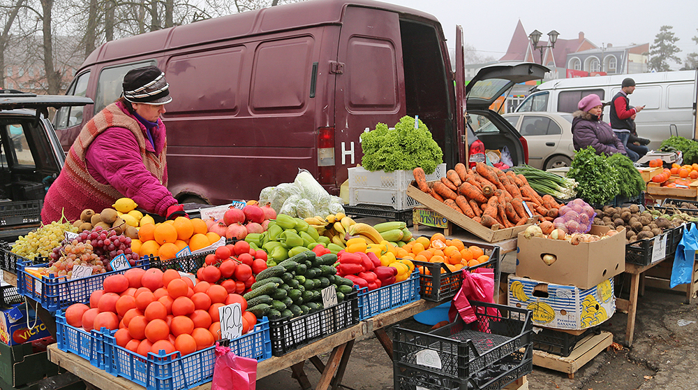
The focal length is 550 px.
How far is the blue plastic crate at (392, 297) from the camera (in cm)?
291.2
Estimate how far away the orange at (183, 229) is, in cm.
302.7
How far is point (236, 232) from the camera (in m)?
3.328
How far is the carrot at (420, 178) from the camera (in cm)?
441.4
